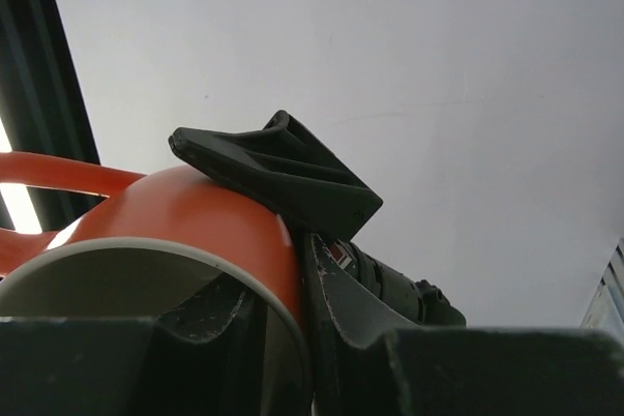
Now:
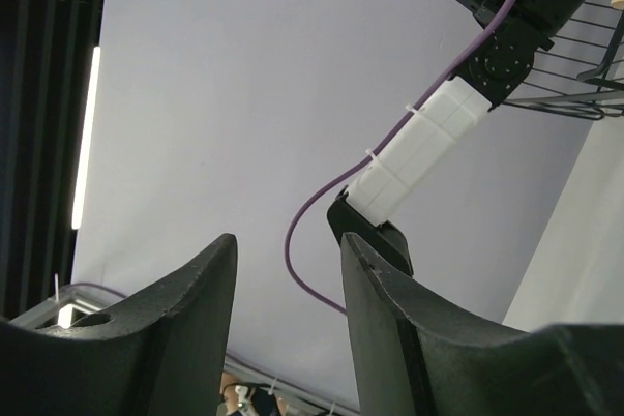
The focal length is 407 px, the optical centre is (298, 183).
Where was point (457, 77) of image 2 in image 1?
moved
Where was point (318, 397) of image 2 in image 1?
hidden
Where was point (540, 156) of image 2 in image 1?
out of view
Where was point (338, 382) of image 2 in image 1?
hidden
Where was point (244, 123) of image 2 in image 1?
[237, 30]
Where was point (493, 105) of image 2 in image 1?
moved
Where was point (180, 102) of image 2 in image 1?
[157, 27]
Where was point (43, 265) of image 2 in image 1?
hidden
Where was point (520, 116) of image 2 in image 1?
out of view
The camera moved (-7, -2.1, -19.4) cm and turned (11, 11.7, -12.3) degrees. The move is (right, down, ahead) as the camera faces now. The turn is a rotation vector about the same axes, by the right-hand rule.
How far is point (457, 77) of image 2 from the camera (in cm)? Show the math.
Match in image 1: it moved, so can't triangulate
Depth ≈ 40.4 cm
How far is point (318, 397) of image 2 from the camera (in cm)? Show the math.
Match in image 1: hidden, so can't triangulate
Depth ≈ 89.7 cm
